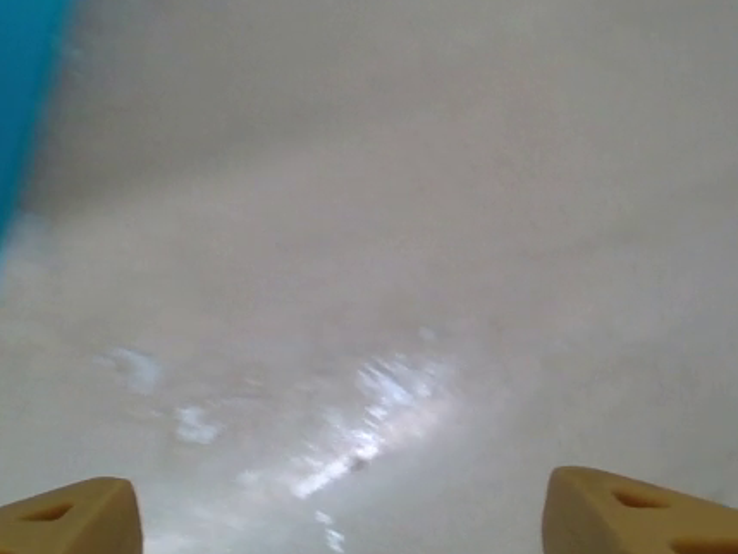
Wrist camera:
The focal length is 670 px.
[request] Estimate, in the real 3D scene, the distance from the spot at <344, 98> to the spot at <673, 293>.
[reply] 13.6 cm.
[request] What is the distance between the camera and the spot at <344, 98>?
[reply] 17.9 cm.
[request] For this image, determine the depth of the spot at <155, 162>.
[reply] 16.1 cm.
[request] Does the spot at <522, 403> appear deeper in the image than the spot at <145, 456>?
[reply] Yes.
